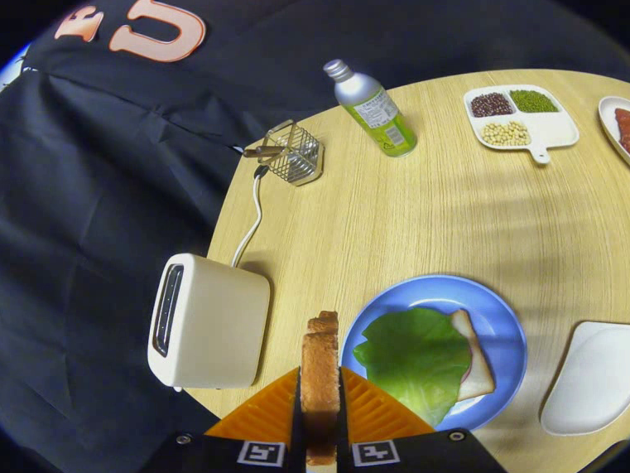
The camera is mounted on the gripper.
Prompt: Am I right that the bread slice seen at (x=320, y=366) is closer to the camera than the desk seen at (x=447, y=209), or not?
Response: Yes.

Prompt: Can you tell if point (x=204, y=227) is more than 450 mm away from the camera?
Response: Yes.

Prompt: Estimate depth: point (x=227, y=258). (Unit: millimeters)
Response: About 615 mm.

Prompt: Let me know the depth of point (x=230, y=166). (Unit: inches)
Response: About 43 in.

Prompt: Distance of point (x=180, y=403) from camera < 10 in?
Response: No.

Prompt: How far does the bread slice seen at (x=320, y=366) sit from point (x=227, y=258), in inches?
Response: About 22 in.

